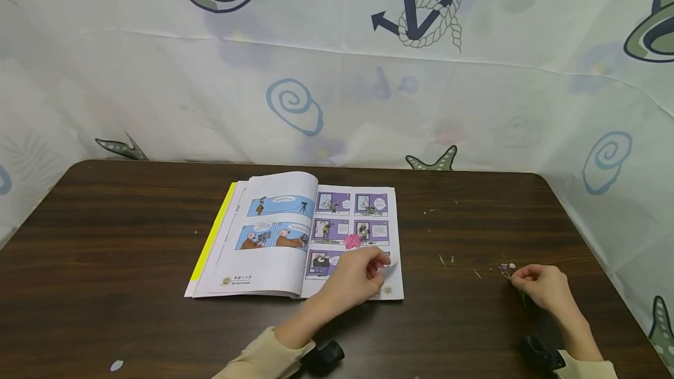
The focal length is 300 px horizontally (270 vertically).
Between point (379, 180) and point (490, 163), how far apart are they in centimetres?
27.4

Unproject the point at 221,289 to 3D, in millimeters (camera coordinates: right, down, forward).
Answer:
(-164, 159, 462)

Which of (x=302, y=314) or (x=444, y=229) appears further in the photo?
(x=444, y=229)

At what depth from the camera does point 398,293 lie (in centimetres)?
46.8

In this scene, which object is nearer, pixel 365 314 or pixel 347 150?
pixel 365 314

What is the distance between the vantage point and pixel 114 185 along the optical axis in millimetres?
647

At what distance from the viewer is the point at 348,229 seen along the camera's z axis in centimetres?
54.5

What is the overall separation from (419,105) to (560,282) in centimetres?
40.0

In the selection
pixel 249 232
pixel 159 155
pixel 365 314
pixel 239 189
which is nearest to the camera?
pixel 365 314

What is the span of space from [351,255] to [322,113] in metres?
0.317

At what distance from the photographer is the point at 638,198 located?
1.416 ft

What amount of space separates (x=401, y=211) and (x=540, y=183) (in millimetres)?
368

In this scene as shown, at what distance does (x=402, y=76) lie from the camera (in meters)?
0.509

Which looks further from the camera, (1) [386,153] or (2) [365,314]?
(1) [386,153]

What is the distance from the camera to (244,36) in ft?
1.561

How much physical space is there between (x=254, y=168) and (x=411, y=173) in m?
0.356

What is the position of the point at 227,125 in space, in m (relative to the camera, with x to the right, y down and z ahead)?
(-0.214, -0.139, 0.617)

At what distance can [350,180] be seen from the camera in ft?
2.170

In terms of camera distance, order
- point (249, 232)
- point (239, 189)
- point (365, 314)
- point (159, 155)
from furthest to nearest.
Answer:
point (159, 155) > point (239, 189) > point (249, 232) > point (365, 314)

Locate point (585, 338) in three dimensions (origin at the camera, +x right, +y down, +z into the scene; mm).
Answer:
(323, 216, 366)

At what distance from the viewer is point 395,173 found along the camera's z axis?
69.1 centimetres

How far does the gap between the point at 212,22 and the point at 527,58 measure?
19.91 inches

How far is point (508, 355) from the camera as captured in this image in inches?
16.66
